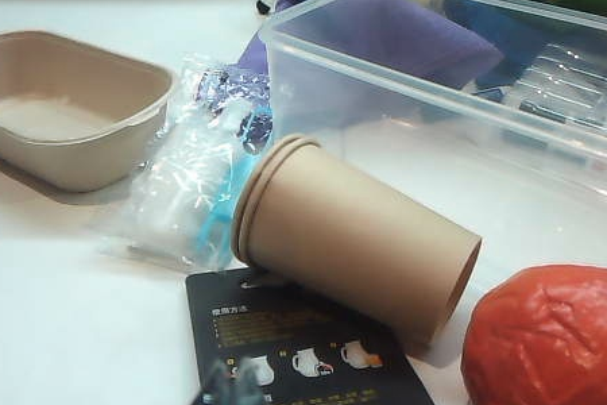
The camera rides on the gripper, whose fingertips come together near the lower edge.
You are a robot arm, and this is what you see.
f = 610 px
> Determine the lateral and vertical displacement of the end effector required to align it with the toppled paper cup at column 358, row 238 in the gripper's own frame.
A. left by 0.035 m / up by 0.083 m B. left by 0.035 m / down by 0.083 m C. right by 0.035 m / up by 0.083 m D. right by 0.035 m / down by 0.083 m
D
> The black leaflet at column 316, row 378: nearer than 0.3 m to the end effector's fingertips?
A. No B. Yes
B
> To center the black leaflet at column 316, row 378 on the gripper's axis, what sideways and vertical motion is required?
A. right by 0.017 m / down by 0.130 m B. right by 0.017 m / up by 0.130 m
A
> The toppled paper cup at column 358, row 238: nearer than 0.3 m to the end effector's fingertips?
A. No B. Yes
B
